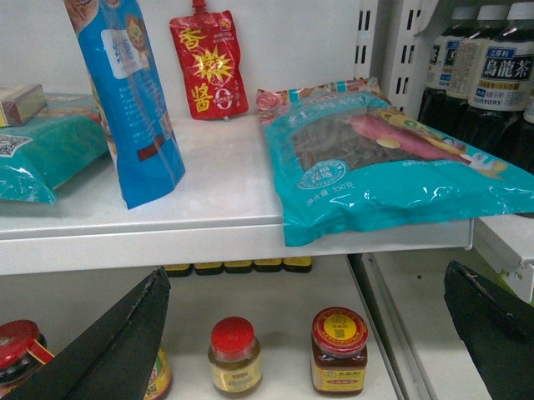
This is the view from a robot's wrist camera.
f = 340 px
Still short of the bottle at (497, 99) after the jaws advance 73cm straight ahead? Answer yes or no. No
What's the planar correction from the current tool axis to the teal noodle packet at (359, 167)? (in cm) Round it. Shift 6cm to the right and 4cm down.
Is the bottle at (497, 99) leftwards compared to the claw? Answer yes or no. No
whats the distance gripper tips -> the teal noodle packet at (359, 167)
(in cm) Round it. I estimate 19cm.
